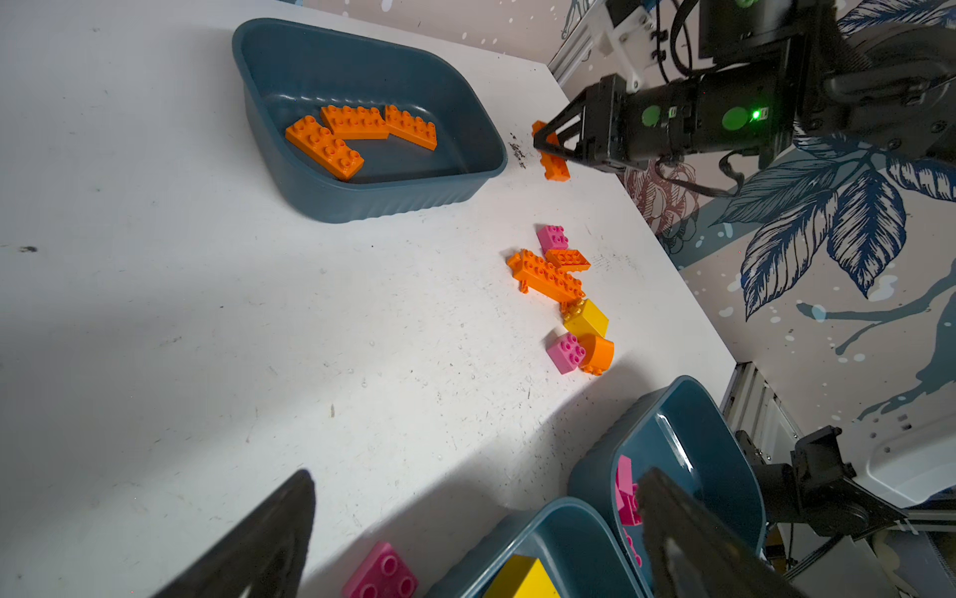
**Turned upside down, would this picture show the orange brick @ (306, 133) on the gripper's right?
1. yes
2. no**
1

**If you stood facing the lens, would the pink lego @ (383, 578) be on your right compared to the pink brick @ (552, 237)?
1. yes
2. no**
1

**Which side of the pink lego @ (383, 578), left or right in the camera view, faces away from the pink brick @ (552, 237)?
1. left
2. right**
1

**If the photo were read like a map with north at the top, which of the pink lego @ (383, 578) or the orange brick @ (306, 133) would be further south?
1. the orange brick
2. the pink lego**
2

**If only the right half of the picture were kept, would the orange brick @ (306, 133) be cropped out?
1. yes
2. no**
1

